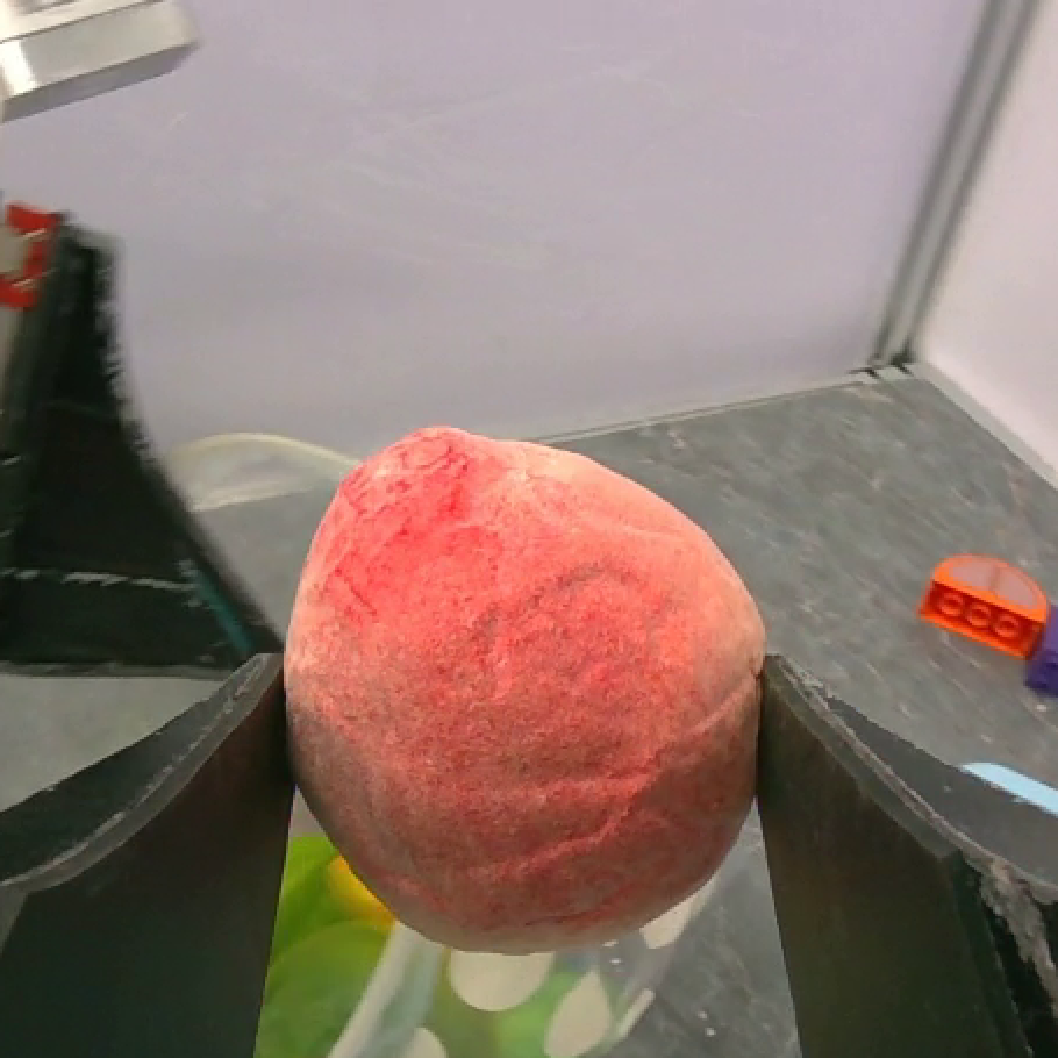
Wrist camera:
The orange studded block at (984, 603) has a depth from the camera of 56.9 cm.
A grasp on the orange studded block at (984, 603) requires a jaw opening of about 4.5 cm.
